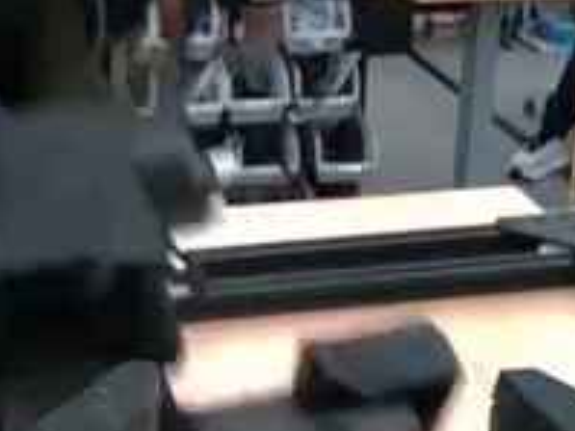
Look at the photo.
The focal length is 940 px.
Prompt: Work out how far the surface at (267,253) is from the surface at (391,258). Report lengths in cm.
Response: My estimate is 8.7cm.

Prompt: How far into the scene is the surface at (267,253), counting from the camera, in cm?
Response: Roughly 65.5cm from the viewpoint.

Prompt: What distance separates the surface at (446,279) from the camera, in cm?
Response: 63.4cm or so.

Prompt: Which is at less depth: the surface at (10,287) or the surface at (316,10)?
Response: It's the surface at (10,287).

